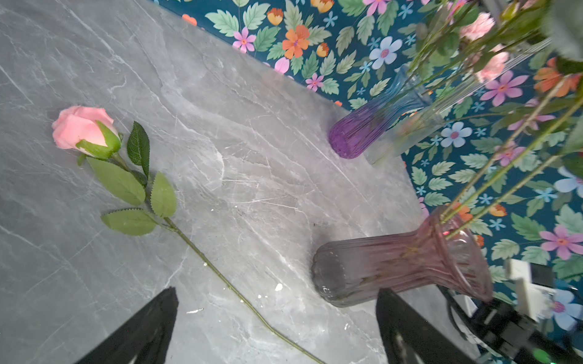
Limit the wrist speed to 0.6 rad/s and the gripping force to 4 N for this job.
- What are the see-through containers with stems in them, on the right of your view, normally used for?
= They are normally used for holding and displaying flowers.
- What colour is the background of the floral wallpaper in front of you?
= The background of the floral wallpaper is dark teal blue.
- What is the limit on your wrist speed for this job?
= Your wrist speed is limited to 0.6 rad/s.
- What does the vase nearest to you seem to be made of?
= It seems to be made of tinted, see-through glass.
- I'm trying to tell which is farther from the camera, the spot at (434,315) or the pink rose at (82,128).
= spot at (434,315)
